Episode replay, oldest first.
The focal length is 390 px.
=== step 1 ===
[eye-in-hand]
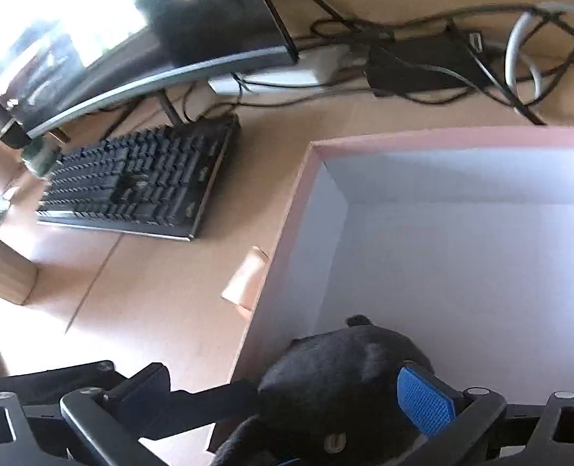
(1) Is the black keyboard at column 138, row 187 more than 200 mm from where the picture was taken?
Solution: Yes
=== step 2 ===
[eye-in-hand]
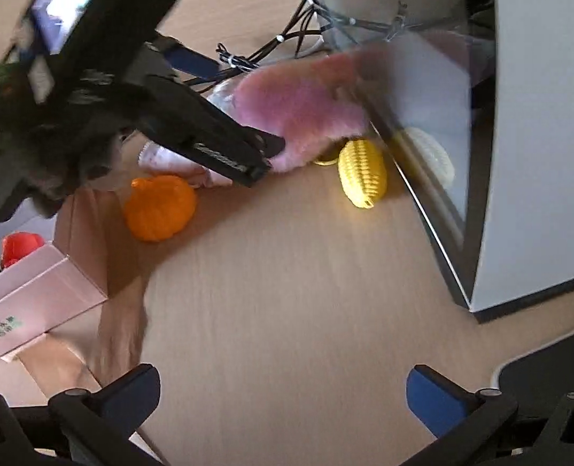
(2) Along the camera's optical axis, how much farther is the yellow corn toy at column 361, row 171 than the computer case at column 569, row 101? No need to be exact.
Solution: My estimate is 163 mm.
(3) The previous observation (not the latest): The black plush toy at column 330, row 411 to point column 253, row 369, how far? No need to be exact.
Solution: Roughly 58 mm.
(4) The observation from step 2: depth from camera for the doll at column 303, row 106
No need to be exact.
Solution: That's 276 mm.
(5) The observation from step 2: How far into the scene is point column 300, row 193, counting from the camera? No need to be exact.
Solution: About 301 mm from the camera.
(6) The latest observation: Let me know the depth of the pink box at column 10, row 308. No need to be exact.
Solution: About 244 mm.
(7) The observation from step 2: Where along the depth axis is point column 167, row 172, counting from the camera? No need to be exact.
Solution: Somewhere near 311 mm.
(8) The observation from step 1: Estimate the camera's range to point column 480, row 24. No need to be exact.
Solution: Roughly 295 mm from the viewpoint.
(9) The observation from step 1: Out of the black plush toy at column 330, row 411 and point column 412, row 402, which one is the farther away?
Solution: The black plush toy at column 330, row 411 is the farther one.
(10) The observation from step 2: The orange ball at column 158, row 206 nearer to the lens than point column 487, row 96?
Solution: No
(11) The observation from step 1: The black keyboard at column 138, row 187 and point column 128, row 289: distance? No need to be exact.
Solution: 113 mm
